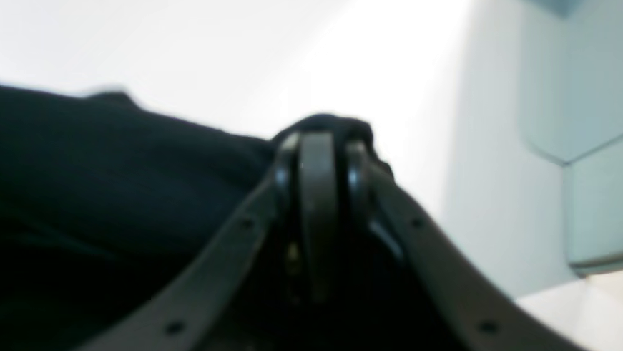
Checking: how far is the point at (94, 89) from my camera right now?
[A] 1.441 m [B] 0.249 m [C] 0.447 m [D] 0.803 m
B
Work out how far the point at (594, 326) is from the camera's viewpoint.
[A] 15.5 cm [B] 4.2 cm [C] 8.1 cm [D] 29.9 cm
D
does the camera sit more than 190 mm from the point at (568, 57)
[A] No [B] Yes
B
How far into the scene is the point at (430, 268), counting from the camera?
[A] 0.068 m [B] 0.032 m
A
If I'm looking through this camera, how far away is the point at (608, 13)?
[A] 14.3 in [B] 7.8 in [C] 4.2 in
A
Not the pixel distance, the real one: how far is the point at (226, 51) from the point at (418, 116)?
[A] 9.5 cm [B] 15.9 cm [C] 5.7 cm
B
